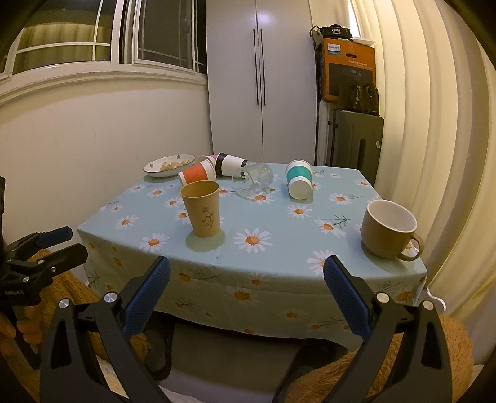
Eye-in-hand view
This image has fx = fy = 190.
(1) To centre the brown mug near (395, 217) in the frame, would a right or left pan of the camera help?
Solution: right
(2) If you had to point to where the brown mug isn't, would you point left or right of centre?
Solution: left
